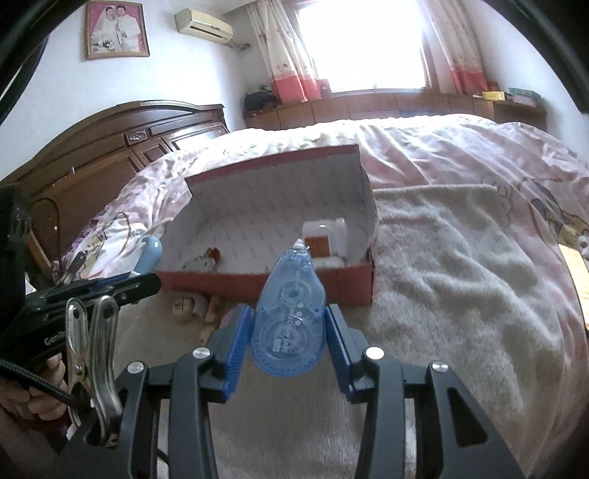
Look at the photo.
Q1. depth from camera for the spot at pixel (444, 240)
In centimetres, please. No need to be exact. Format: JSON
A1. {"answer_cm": 21}

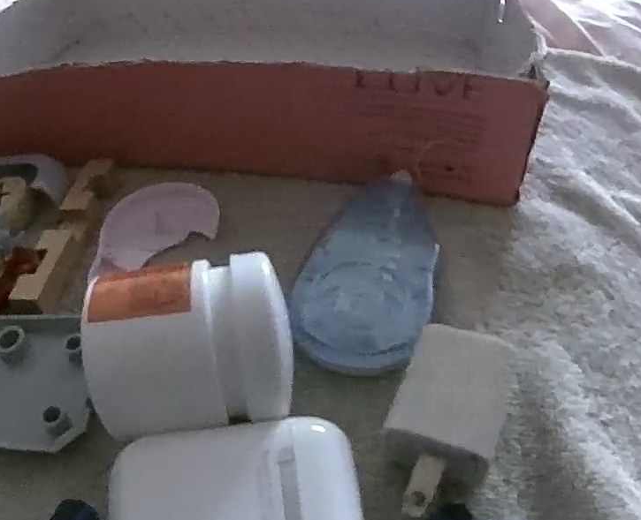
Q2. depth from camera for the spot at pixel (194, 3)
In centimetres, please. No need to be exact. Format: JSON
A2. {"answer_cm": 31}

